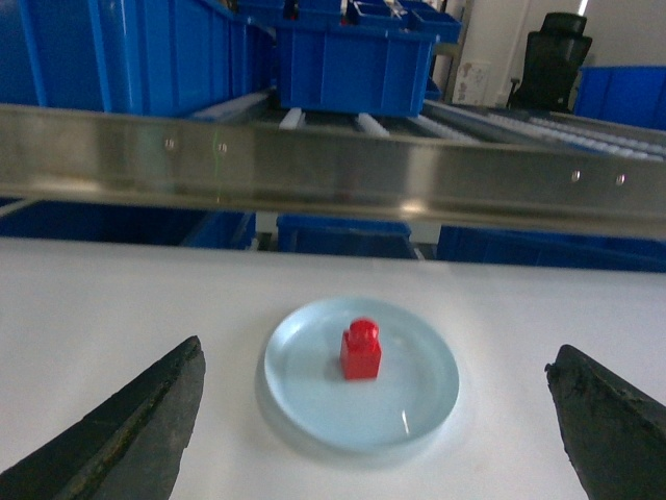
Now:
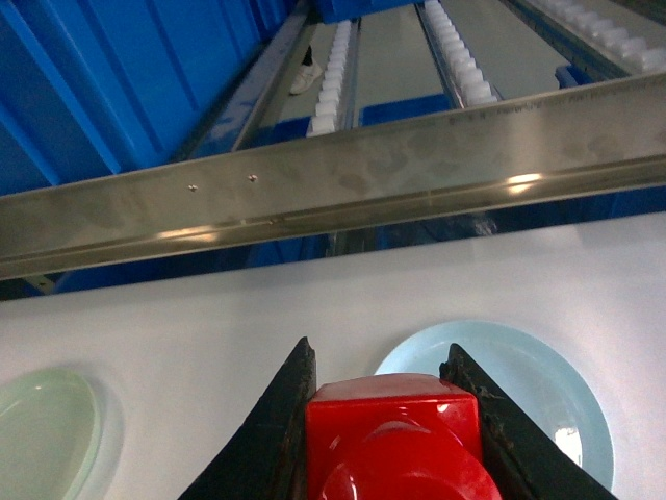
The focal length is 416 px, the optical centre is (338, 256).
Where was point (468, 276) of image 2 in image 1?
[367, 279]
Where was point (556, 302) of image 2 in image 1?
[430, 302]
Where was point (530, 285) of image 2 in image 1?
[412, 291]
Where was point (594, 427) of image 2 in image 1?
[448, 371]
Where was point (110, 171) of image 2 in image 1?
[104, 110]
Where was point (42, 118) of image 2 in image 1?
[65, 51]
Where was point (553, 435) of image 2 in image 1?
[418, 377]
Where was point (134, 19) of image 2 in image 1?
[160, 20]
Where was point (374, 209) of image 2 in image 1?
[307, 201]
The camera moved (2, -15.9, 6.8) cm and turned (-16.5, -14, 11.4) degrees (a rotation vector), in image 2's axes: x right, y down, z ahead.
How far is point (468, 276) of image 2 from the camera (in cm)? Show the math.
Same point in image 1: (367, 279)
Lens distortion: small
Without the rotation = (367, 279) rotated by (16.5, 14, -11.4) degrees = (467, 138)
Disparity in y = 138 - 276 = -138 px
Pixels from centre = 138 - 256 = -118 px
Depth = (focal length * move down - pixels from centre * move ahead) / disparity = (416 * (-15.9) - (-118) * 6.8) / (-138) = (-6614.4 - (-802.4)) / (-138) = -5812 / (-138) = 42.1 cm
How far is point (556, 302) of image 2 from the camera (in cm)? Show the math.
Same point in image 1: (430, 302)
Lens distortion: small
Without the rotation = (430, 302) rotated by (16.5, 14, -11.4) degrees = (544, 148)
Disparity in y = 148 - 302 = -154 px
Pixels from centre = 148 - 256 = -108 px
Depth = (focal length * move down - pixels from centre * move ahead) / disparity = (416 * (-15.9) - (-108) * 6.8) / (-154) = (-6614.4 - (-734.4)) / (-154) = -5880 / (-154) = 38.2 cm
